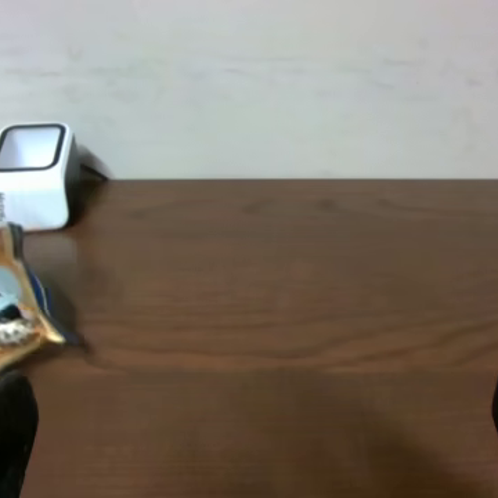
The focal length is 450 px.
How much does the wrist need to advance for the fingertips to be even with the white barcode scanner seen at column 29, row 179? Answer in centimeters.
37.4

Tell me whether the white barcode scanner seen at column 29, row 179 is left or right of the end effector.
left

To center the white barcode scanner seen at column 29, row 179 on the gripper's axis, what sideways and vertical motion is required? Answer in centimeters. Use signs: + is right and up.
-23.7, -5.6

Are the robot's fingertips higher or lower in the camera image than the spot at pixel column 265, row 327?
lower

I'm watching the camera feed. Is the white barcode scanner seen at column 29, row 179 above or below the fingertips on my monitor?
above

